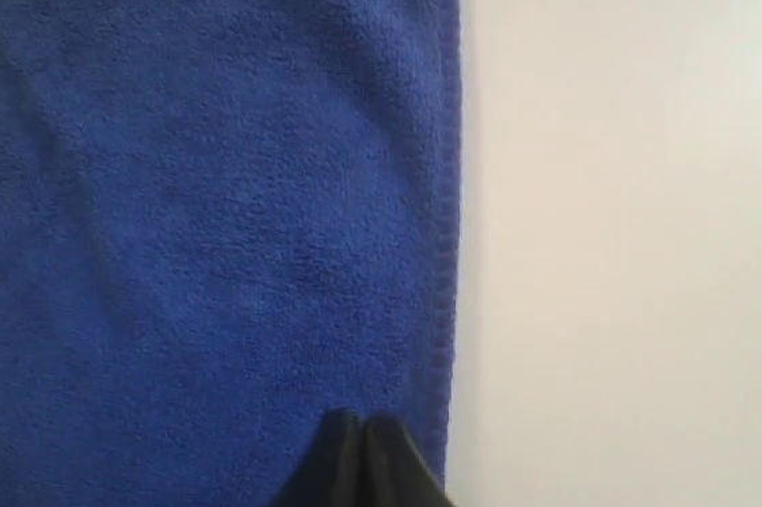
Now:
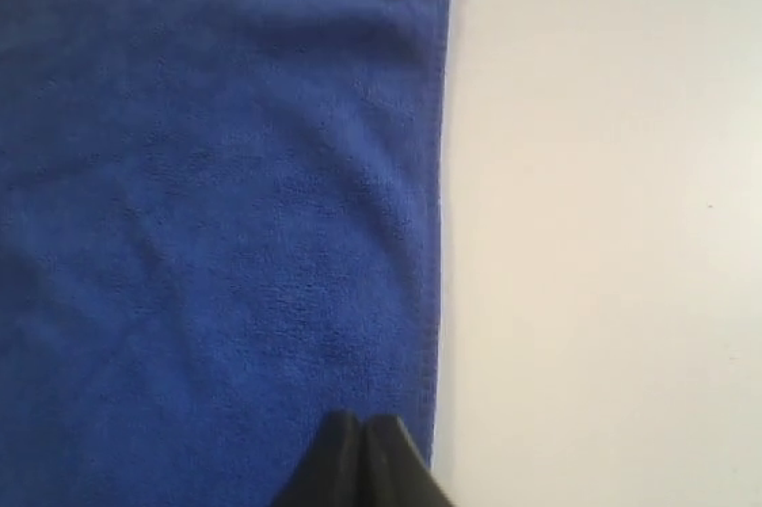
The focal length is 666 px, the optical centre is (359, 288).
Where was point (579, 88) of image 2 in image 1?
out of view
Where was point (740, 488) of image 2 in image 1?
out of view
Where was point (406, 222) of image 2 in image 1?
[411, 82]
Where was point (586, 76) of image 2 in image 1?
out of view
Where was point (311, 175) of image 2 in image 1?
[271, 11]
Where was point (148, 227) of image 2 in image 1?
[40, 93]
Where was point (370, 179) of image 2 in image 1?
[359, 16]
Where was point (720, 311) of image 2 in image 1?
out of view
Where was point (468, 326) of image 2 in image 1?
[499, 233]
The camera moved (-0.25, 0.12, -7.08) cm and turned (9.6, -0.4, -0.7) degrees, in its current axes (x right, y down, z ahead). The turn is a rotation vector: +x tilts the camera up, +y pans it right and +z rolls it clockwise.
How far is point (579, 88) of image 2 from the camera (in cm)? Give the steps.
Same point in image 1: out of view, so can't triangulate
Estimated depth ≈ 26.4 cm
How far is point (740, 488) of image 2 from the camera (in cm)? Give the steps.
Same point in image 1: out of view, so can't triangulate
Estimated depth ≈ 21.2 cm
